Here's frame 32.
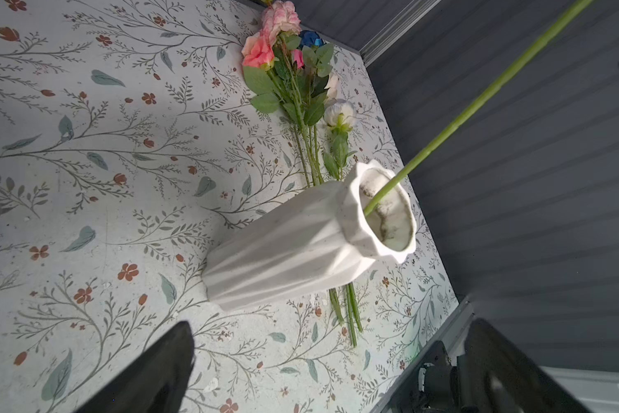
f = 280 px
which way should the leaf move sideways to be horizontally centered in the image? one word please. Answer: right
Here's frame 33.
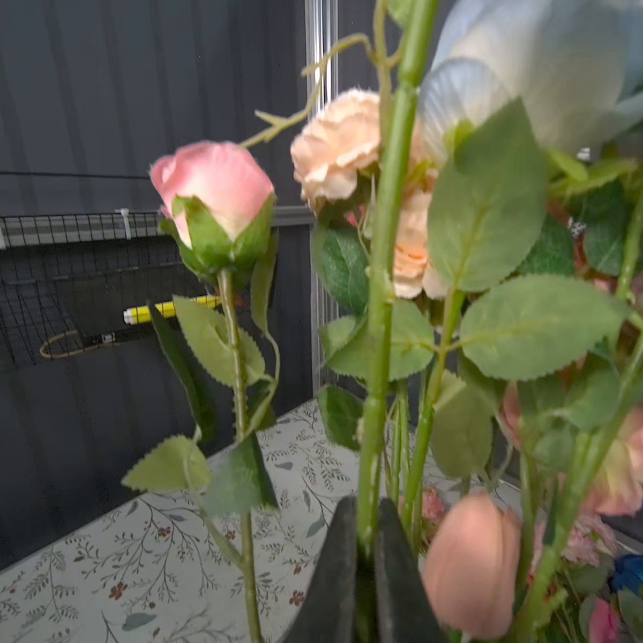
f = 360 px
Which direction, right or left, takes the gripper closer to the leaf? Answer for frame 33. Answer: right
